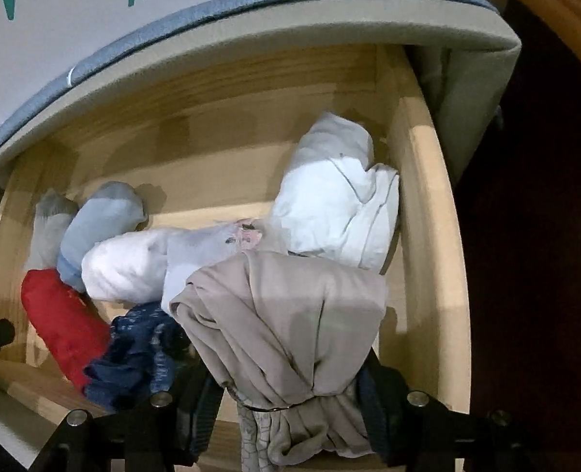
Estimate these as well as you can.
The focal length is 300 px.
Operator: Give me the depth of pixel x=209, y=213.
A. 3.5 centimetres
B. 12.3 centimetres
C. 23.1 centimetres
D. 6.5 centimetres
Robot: C. 23.1 centimetres
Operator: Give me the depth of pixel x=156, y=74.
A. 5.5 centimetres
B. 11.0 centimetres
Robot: B. 11.0 centimetres
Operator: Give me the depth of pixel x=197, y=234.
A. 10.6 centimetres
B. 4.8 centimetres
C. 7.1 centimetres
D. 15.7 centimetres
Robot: D. 15.7 centimetres
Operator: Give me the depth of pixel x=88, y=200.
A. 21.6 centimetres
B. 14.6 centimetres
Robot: A. 21.6 centimetres
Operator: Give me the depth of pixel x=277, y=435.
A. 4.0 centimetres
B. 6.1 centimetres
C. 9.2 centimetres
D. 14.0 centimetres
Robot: C. 9.2 centimetres
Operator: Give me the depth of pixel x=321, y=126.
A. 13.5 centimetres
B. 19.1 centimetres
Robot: B. 19.1 centimetres
